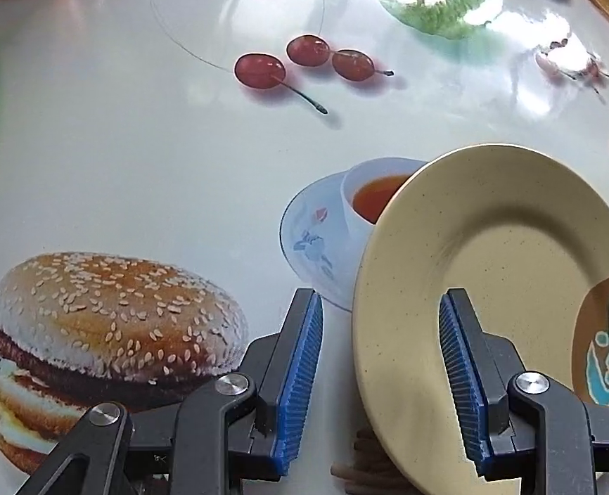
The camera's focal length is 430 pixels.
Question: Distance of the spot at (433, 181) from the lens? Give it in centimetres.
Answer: The depth is 14.5 centimetres.

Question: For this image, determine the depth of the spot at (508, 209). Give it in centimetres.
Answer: It's roughly 15.8 centimetres from the lens.

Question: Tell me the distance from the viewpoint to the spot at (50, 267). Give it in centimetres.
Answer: Looks like 12.6 centimetres.

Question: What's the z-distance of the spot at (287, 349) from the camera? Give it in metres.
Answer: It's 0.094 metres away.

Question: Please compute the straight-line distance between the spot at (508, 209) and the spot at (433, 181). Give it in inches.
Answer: About 1.5 inches, straight-line.

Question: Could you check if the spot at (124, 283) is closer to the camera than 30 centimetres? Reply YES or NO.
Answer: YES

